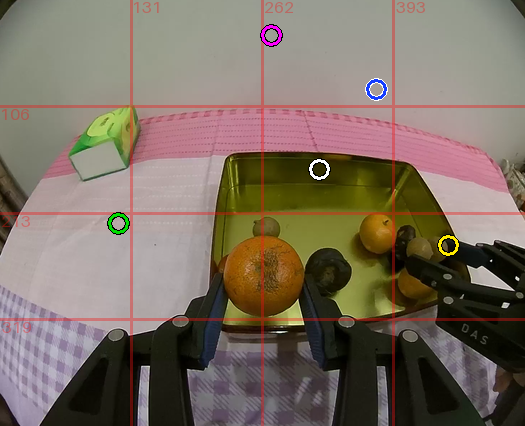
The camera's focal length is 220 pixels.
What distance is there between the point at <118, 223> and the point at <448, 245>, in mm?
357 millimetres
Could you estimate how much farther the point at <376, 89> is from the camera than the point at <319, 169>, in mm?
106 millimetres
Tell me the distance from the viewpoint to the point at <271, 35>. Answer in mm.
294 millimetres
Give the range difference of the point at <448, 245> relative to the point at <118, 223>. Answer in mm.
-78 millimetres
